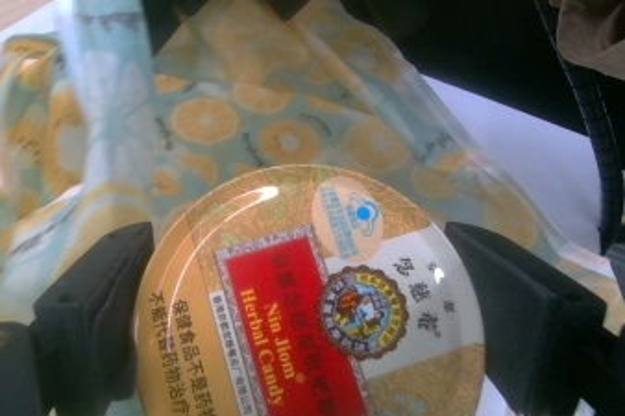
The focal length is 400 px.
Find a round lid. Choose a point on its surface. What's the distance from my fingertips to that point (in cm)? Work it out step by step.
Where the fingertips would meet: pixel (295, 245), depth ≈ 11.2 cm
Round lid: pixel (309, 320), depth ≈ 6.9 cm
Ahead = object depth − fingertip depth = 6.9 − 11.2 = -4.3 cm
Right of the fingertips ≈ -0.2 cm
Down from the fingertips ≈ 1.1 cm
Total distance = √(ahead² + right² + down²) = √((-4.3)² + (-0.2)² + 1.1²) = 4.4 cm
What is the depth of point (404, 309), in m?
0.071
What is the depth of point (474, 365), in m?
0.070
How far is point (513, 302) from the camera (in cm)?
7.2
